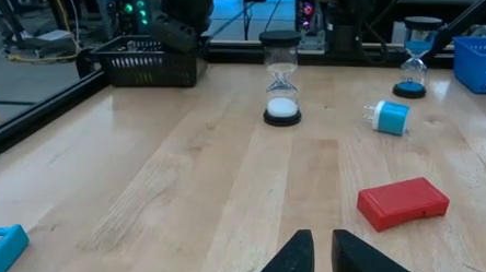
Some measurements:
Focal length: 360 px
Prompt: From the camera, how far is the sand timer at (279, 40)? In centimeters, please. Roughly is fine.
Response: Around 37 cm

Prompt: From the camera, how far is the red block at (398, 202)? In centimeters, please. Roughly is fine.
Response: Around 27 cm

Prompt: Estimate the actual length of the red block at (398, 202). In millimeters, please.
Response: Around 64 mm

